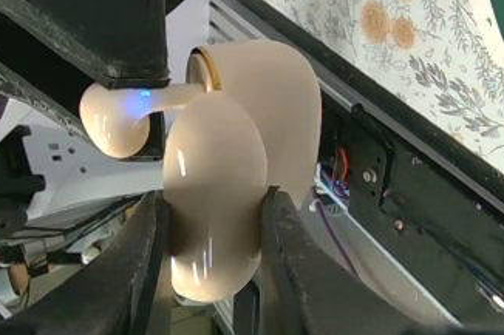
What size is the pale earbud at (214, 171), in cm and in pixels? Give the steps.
Physical span: about 4.3 cm
Edge pixels: (214, 93), (214, 300)
Span in pixels = 300 - 93 = 207 px
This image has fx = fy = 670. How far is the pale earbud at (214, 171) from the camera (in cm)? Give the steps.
Distance = focal length * physical span / span in pixels = 670 * 4.3 / 207 = 13.9 cm
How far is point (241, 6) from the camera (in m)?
0.88
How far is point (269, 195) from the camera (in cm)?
13.6
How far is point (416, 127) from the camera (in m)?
0.60
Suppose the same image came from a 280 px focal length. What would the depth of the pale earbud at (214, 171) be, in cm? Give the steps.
Distance = focal length * physical span / span in pixels = 280 * 4.3 / 207 = 5.8 cm
